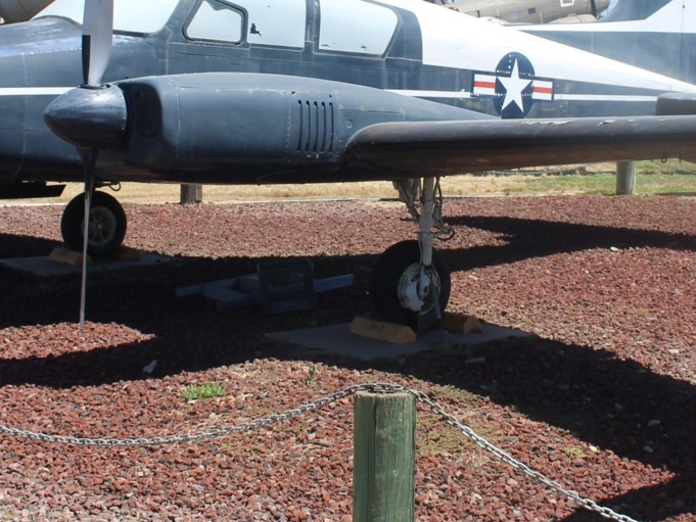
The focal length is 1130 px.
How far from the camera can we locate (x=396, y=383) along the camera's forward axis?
7.52m

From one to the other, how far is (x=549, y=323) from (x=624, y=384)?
69.2 inches

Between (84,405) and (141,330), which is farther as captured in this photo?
(141,330)

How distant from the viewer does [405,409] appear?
463cm

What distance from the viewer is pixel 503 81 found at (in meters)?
11.0

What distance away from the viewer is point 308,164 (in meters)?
8.22

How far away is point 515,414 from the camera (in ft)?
22.9

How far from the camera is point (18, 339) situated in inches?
347

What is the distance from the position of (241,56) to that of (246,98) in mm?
1514

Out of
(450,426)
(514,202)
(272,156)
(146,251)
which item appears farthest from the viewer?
(514,202)

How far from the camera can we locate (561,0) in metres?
38.6

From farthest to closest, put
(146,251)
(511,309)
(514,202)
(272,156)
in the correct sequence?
(514,202)
(146,251)
(511,309)
(272,156)

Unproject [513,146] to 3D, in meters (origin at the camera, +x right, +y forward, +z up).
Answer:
(1.17, 7.89, 0.81)

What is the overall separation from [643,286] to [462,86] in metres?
2.57

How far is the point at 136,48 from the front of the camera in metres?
8.74

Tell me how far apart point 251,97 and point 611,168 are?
646 inches

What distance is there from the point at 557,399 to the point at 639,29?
7298 mm

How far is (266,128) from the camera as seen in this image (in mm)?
7856

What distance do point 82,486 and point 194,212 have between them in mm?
10270

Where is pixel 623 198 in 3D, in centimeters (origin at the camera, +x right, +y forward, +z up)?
(424, 1711, 96)

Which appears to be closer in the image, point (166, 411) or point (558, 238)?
point (166, 411)

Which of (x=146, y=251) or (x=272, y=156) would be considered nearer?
(x=272, y=156)

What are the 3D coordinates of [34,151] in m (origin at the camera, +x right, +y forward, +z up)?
(-2.38, 8.66, 0.84)
